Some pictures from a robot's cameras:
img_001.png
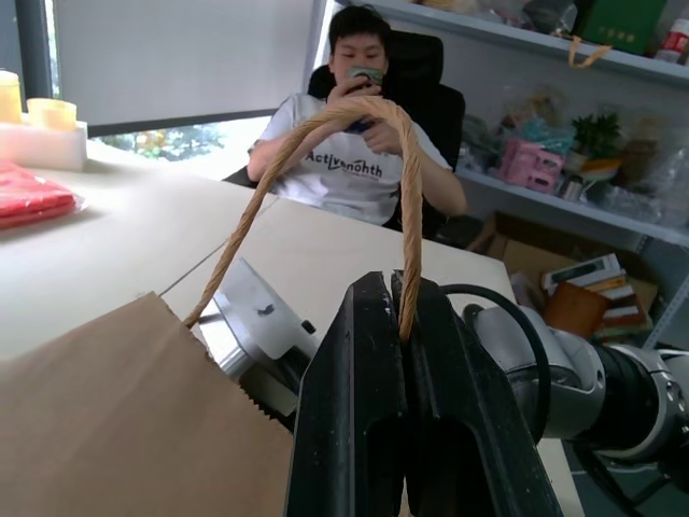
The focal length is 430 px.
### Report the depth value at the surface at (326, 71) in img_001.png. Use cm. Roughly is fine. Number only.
105

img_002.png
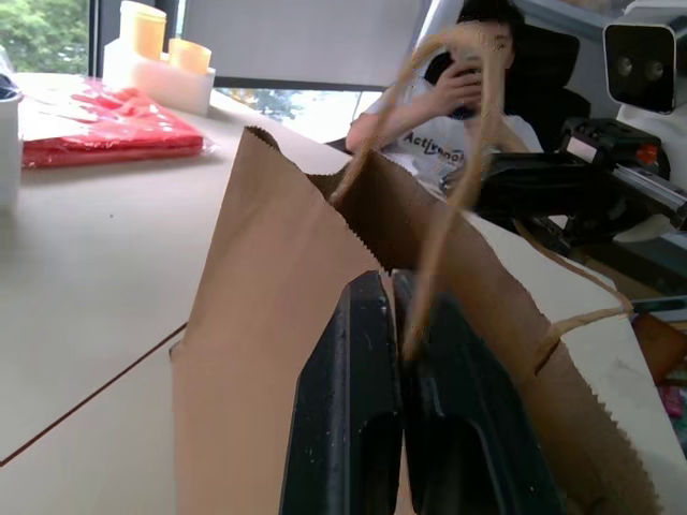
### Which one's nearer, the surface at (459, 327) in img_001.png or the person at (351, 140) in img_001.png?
surface at (459, 327) in img_001.png

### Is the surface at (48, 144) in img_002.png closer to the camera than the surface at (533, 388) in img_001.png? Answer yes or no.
No.

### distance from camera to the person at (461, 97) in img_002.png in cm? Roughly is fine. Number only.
84

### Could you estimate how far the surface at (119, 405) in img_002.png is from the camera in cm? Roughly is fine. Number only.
23

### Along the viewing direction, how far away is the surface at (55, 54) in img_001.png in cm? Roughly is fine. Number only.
86

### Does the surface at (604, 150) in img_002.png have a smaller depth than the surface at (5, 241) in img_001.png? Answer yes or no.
Yes.

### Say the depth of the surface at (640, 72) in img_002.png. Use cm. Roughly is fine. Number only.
20

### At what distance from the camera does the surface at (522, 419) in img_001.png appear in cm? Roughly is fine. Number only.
6

